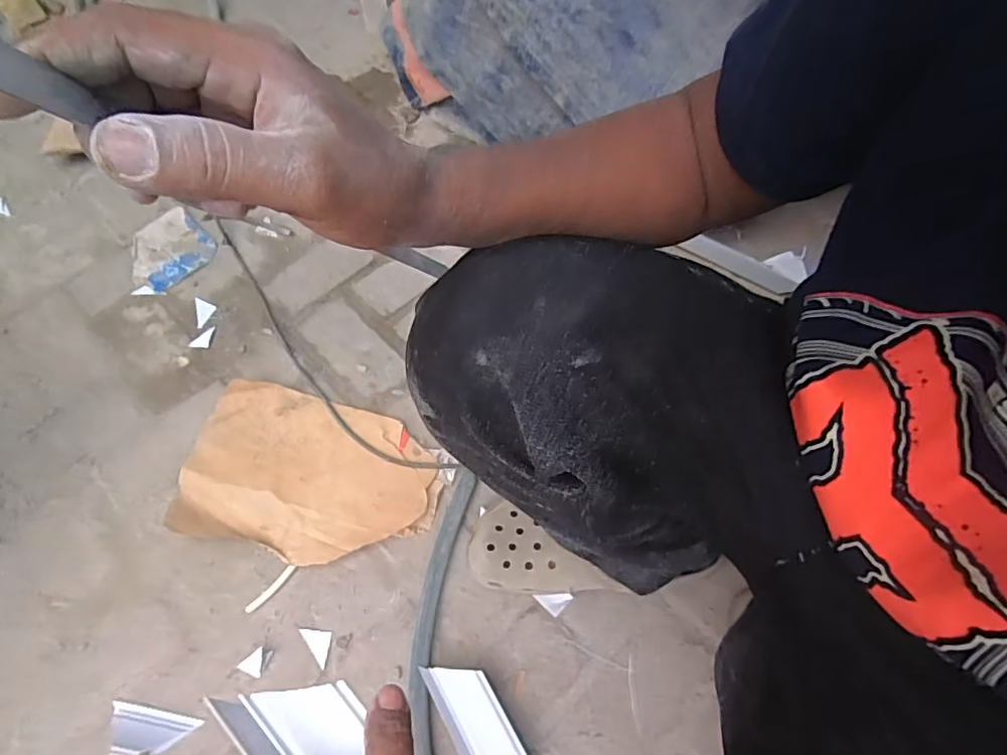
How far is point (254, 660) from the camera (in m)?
0.642
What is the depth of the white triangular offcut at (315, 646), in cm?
65.7
